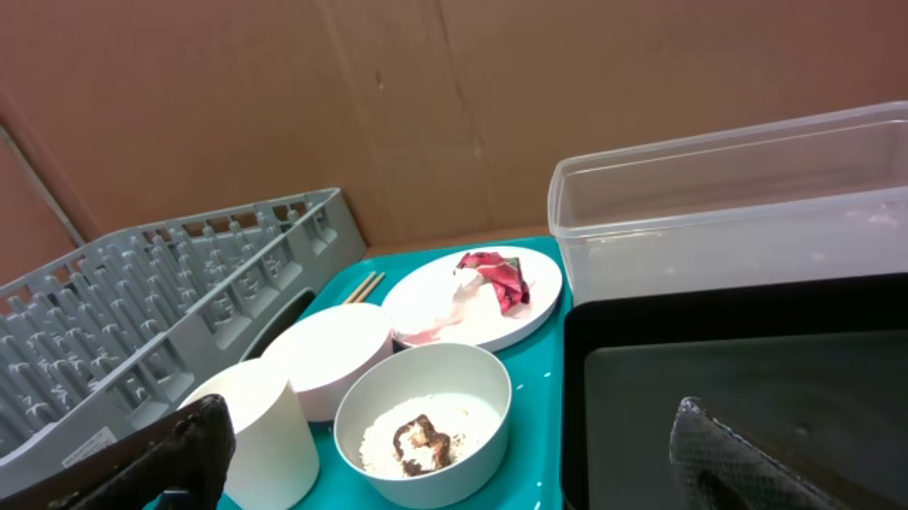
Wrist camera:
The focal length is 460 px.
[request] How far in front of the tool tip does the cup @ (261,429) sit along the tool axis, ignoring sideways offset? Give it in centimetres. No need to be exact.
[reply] 14 cm
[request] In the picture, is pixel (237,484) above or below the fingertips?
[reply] Below
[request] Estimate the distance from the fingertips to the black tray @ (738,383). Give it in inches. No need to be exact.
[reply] 12 in
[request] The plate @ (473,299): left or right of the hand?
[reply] Right
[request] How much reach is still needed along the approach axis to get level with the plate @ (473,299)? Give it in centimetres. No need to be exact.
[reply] 31 cm
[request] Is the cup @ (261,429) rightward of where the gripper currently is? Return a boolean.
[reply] False
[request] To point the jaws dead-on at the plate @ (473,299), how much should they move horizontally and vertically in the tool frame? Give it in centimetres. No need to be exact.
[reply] 2 cm right, then 15 cm down
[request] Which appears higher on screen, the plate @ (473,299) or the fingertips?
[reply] The plate @ (473,299)
